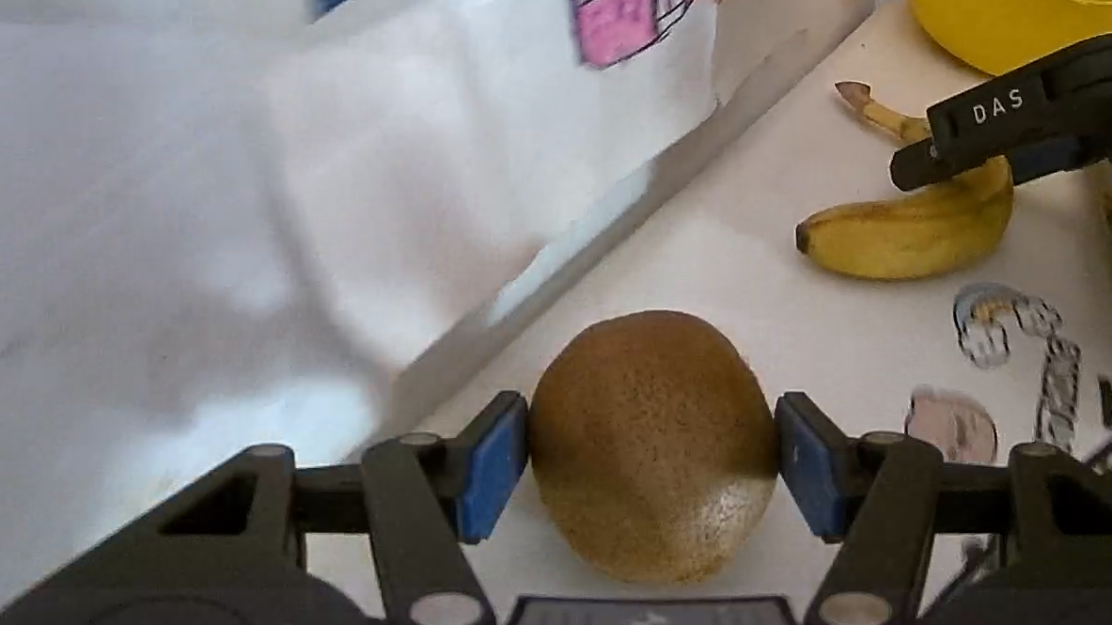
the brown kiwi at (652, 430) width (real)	49 millimeters
